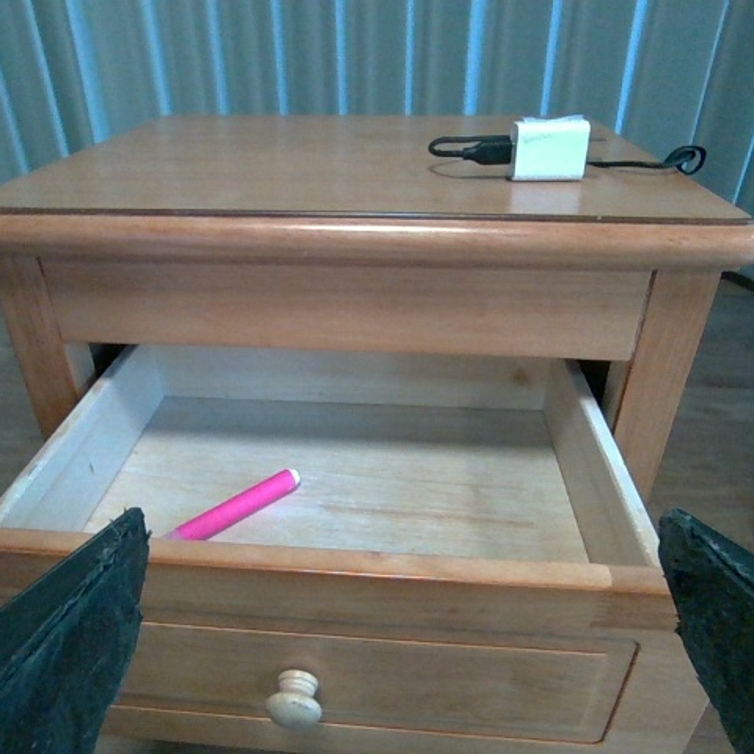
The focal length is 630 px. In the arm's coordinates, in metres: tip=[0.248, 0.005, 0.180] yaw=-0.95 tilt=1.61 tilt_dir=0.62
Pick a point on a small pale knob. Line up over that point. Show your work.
Small pale knob: at (292, 707)
Where the gripper would land: below the image
Offset right in the image ≈ -0.035 m
Offset up in the image ≈ 0.095 m
Image right, in the arm's axes = (cos(yaw), sin(yaw)) = (cos(-0.95), sin(-0.95)) = (0.582, -0.813)
Image up, in the arm's axes = (-sin(yaw), cos(yaw)) = (0.813, 0.582)
Move = offset right × image right + offset up × image up = -0.035 × (0.582, -0.813) + 0.095 × (0.813, 0.582) = (0.057, 0.084) m
Goal = tip + move = (0.248, 0.005) + (0.057, 0.084) = (0.305, 0.089) m
Length of the move = √(0.057² + 0.084²) = 0.102 m
Lined up before moving (within 0.02 m)? 0.102 ≥ 0.02, so no
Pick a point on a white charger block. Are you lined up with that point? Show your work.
White charger block: at (550, 148)
Where the gripper would land: below the image
Offset right in the image ≈ 0.129 m
Offset up in the image ≈ 0.355 m
Image right, in the arm's axes = (cos(yaw), sin(yaw)) = (cos(-0.95), sin(-0.95)) = (0.582, -0.813)
Image up, in the arm's axes = (-sin(yaw), cos(yaw)) = (0.813, 0.582)
Move = offset right × image right + offset up × image up = 0.129 × (0.582, -0.813) + 0.355 × (0.813, 0.582) = (0.364, 0.102) m
Goal = tip + move = (0.248, 0.005) + (0.364, 0.102) = (0.612, 0.107) m
Length of the move = √(0.364² + 0.102²) = 0.378 m
Lined up (within 0.02 m)? 0.378 ≥ 0.02, so no
